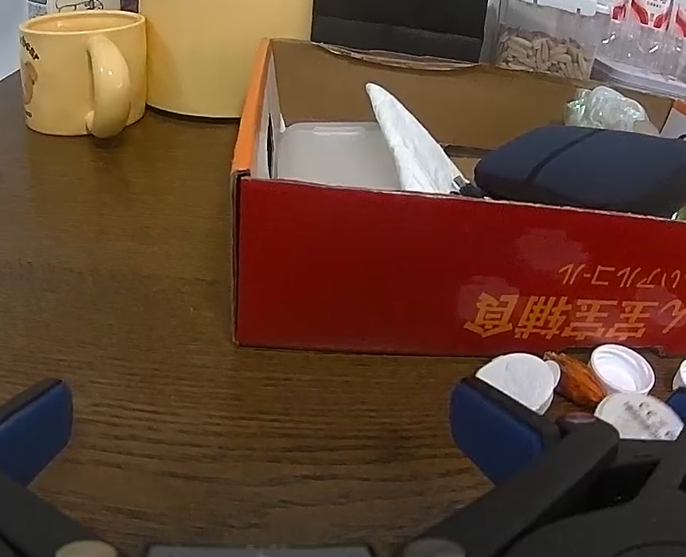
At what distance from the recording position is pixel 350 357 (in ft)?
0.734

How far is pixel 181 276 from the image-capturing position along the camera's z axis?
255mm

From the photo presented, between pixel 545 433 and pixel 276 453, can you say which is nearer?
pixel 545 433

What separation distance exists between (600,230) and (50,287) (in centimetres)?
22.2

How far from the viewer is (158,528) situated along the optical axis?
0.495 feet

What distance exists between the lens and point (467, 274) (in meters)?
0.205

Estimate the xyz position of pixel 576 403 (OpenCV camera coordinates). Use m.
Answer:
(0.091, 0.049, 0.214)

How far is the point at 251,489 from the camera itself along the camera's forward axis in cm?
16.9

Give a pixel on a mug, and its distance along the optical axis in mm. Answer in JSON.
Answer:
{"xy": [79, 72], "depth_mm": 345}

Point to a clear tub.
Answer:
(335, 152)

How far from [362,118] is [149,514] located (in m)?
0.310

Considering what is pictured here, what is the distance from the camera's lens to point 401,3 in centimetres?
51.2

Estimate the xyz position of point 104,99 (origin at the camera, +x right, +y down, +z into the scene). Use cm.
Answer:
(-14.4, -10.9, 32.9)

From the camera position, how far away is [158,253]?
267mm

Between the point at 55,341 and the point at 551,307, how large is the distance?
18.9 centimetres

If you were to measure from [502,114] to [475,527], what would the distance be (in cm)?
38.0

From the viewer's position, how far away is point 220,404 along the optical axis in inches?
7.72

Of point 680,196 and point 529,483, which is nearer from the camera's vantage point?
point 529,483

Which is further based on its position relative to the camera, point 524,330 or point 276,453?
point 524,330
